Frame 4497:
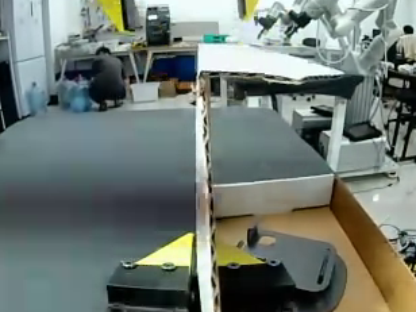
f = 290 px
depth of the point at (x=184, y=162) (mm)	416
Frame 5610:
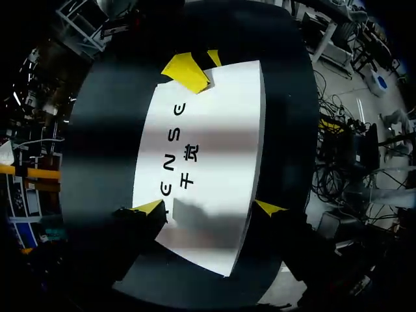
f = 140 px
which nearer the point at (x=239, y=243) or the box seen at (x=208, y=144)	point at (x=239, y=243)
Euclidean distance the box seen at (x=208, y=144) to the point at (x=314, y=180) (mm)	922
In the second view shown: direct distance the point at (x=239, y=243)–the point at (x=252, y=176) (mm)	49
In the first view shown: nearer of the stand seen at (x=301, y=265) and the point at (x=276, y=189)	stand seen at (x=301, y=265)
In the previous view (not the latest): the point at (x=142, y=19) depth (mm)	4336
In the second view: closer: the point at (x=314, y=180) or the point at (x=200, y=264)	point at (x=200, y=264)
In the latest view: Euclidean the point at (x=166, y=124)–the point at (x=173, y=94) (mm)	35
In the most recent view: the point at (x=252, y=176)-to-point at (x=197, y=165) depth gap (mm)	23
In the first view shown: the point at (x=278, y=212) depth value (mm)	290
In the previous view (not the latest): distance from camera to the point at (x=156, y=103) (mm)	3926
